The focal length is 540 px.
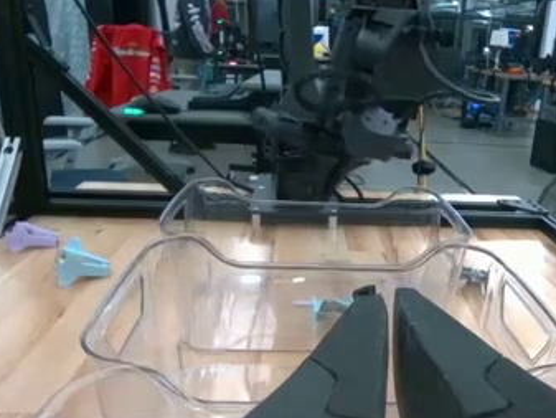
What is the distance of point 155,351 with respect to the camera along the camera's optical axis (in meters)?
0.390

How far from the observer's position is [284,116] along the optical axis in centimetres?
53.1

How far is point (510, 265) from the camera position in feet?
2.066

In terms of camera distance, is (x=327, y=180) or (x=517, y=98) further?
(x=517, y=98)

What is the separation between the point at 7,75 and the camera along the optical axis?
701 millimetres

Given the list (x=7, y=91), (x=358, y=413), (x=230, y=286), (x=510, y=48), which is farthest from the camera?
(x=510, y=48)

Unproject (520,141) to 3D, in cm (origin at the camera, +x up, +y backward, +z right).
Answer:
(62.9, -473.1, 225.1)

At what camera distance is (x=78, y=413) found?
0.381 meters

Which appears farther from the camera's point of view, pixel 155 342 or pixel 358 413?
pixel 155 342

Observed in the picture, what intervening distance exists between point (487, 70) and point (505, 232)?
432.7 centimetres

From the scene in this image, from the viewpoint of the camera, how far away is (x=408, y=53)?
0.469 meters

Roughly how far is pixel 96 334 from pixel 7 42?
21.45 inches

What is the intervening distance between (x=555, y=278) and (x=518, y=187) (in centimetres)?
288.0

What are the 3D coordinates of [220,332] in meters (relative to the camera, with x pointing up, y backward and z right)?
(-0.110, -0.481, -0.050)

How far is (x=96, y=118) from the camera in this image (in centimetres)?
72.4

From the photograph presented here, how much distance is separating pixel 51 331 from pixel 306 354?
222 mm

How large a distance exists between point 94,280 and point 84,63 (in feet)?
11.437

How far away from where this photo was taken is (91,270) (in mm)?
585

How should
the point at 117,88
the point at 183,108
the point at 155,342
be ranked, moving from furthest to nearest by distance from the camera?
the point at 117,88
the point at 183,108
the point at 155,342

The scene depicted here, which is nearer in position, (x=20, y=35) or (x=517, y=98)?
(x=20, y=35)

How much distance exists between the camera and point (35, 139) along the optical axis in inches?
29.03

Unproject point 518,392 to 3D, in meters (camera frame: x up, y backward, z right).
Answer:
(-0.022, -0.061, 0.029)

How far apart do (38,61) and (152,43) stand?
2.772 m
